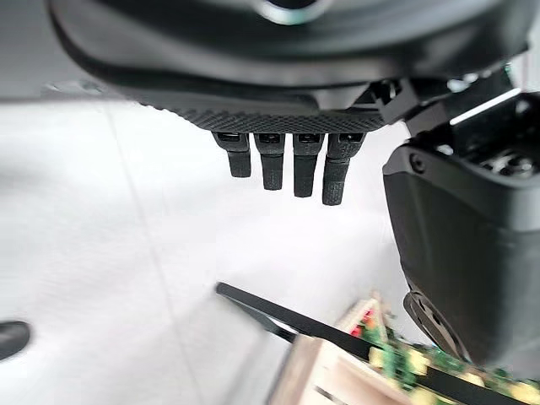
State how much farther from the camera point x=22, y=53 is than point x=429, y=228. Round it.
0.16 metres

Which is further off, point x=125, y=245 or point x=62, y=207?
Point x=125, y=245

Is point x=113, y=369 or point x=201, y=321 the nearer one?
Point x=113, y=369

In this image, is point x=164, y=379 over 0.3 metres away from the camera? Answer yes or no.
Yes

